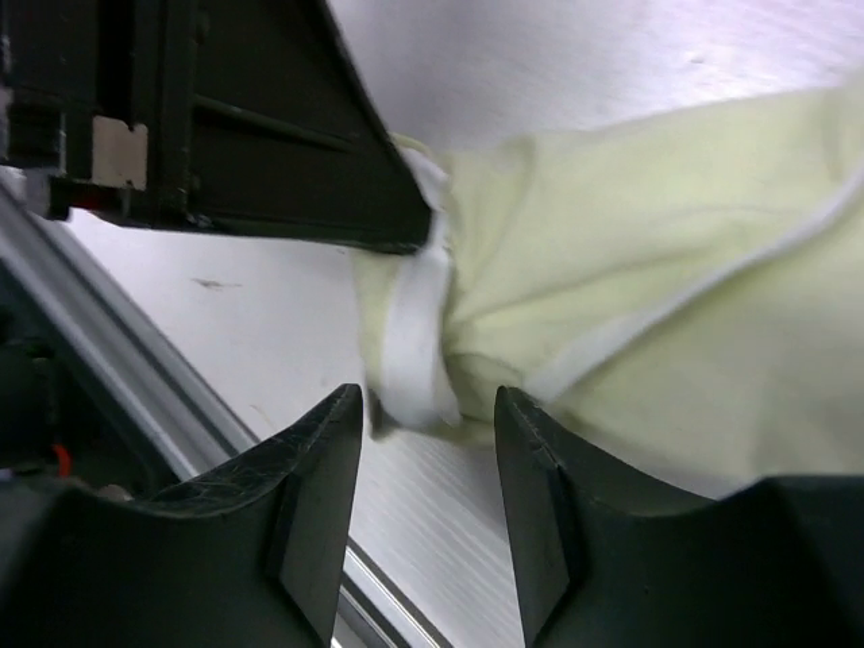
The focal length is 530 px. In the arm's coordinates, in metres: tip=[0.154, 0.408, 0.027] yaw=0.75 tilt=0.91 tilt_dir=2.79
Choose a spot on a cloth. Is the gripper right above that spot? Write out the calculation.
Cloth: at (652, 273)
Going straight down, the gripper lands at: (422, 387)
Gap right in the picture ~ 0.058 m
Gap up in the picture ~ 0.032 m
Picture right, in the arm's axes = (cos(yaw), sin(yaw)) = (cos(0.75), sin(0.75)) = (0.732, 0.682)
Picture up, in the arm's axes = (-sin(yaw), cos(yaw)) = (-0.682, 0.732)
Move = gap right * picture right + gap up * picture up = 0.058 * (0.732, 0.682) + 0.032 * (-0.682, 0.732) = (0.021, 0.063) m
New position = tip + move = (0.154, 0.408) + (0.021, 0.063) = (0.175, 0.471) m
Length of the move = sqrt(0.021**2 + 0.063**2) = 0.066 m
Lined up (within 0.02 m)? 0.066 >= 0.02, so no
